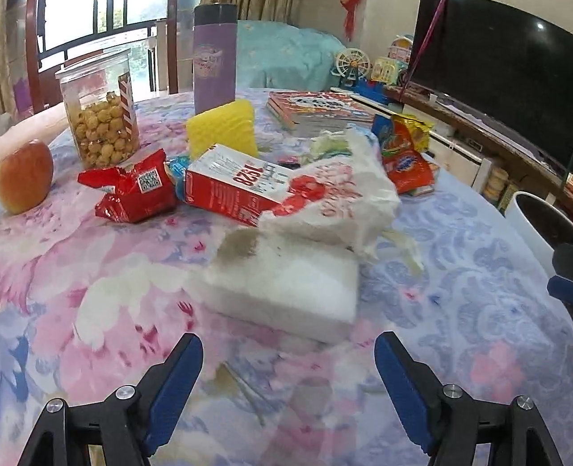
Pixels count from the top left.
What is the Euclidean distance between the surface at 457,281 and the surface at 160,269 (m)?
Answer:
About 0.252m
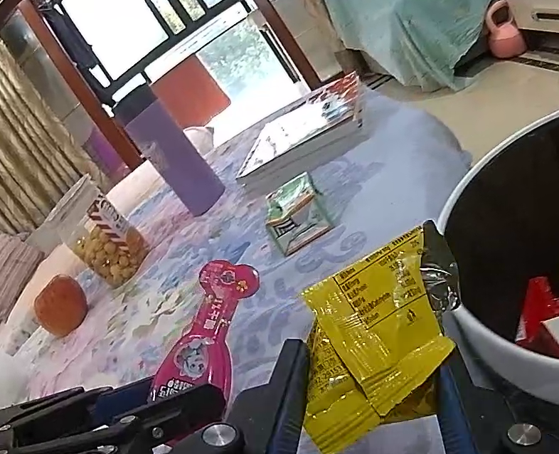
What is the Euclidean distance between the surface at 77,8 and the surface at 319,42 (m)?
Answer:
About 2.042m
